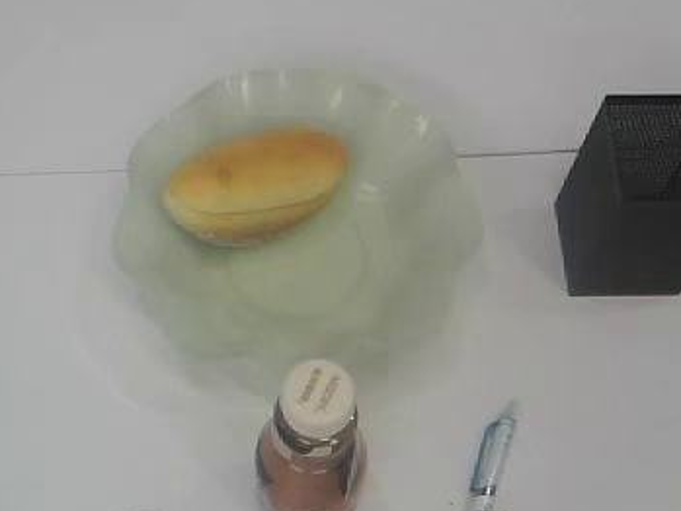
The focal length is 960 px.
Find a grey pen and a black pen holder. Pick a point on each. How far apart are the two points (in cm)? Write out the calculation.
Grey pen: pixel (496, 441), depth ≈ 55.7 cm
Black pen holder: pixel (635, 203), depth ≈ 51.2 cm
Gap in the image plane ≈ 14.6 cm
Depth gap = 55.7 − 51.2 = 4.5 cm
Total distance = √(gap in the image plane² + depth gap²) = √(14.6² + 4.5²) = 15.3 cm
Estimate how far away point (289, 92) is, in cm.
61.1
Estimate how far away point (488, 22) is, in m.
0.695
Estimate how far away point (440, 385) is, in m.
0.580
